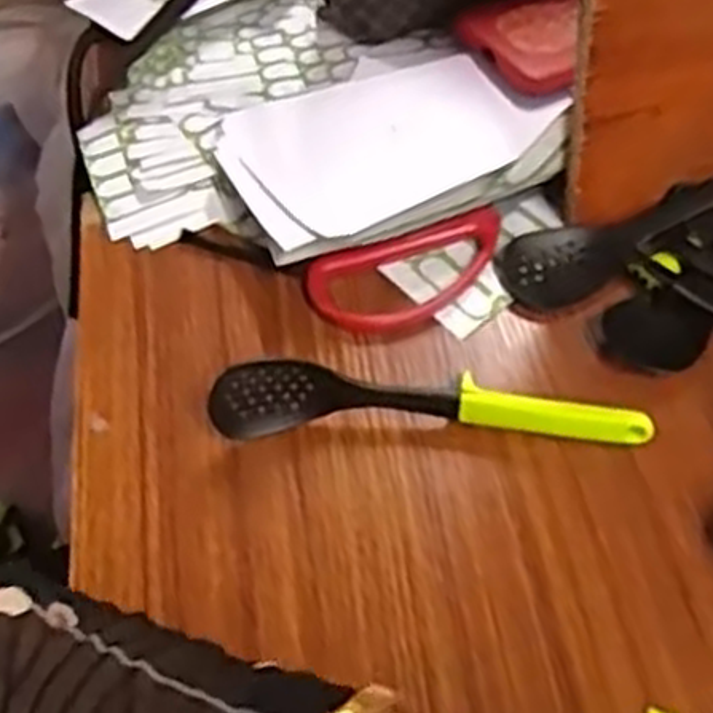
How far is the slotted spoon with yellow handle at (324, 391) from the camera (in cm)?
45.9
